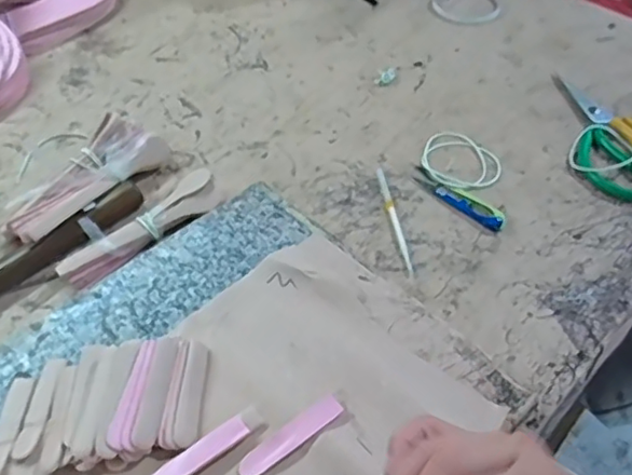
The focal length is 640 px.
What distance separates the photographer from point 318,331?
1.542ft

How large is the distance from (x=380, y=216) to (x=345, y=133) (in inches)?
4.73

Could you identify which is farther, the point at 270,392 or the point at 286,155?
the point at 286,155

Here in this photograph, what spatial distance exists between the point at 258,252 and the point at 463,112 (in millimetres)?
272

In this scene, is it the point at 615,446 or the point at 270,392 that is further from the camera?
the point at 615,446

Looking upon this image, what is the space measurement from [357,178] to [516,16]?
33.1cm

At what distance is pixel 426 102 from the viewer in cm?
66.8

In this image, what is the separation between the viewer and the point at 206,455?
1.348ft

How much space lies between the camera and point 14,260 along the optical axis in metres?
0.524

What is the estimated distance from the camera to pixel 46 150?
638mm

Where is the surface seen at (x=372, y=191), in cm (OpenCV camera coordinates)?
(5.2, -4.2, 59.2)

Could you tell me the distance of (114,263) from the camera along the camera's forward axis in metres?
0.537

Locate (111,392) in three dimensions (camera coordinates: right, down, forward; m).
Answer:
(-0.135, 0.103, 0.424)

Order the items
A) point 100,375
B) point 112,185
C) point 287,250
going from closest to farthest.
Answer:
1. point 100,375
2. point 287,250
3. point 112,185

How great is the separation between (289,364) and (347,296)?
7.1cm

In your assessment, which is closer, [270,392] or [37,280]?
[270,392]

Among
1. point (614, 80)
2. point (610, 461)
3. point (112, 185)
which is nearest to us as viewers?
point (112, 185)

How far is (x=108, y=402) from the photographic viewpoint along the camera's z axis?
0.419 meters

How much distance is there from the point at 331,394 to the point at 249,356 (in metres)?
0.067

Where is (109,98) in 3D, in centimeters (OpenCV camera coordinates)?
(-22.2, -14.9, 68.6)

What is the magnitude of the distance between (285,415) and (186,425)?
0.215 ft

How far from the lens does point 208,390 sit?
0.444 m

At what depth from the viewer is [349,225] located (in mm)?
572
